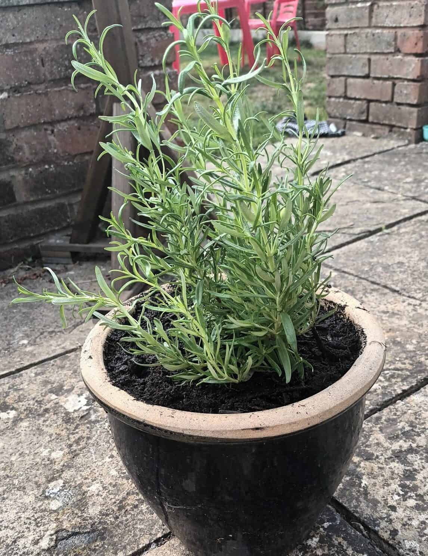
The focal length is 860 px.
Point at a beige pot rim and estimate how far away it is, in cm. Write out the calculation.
Position in the image: (245, 420)
Edges: (96, 398), (376, 378)
Apparent size = sqrt((376 - 96)^2 + (398 - 378)^2) = 281 px
Real size: about 30.5 cm
Distance = focal length * real size / apparent size = 860 * 30.5 / 281 = 93.3 cm
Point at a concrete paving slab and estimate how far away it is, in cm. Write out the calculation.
Position in the image: (397, 337)
Edges: (374, 277), (409, 388)
Apparent size = sqrt((409 - 374)^2 + (388 - 277)^2) = 116 px
Real size: about 19.8 cm
Distance = focal length * real size / apparent size = 860 * 19.8 / 116 = 146.8 cm
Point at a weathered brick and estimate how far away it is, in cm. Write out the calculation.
Position in the image: (49, 179)
Edges: (14, 188), (85, 171)
Apparent size = sqrt((85 - 14)^2 + (188 - 171)^2) = 73 px
Real size: about 15.9 cm
Distance = focal length * real size / apparent size = 860 * 15.9 / 73 = 187.3 cm
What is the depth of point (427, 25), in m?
2.40
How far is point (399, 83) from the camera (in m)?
2.55
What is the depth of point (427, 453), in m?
1.19
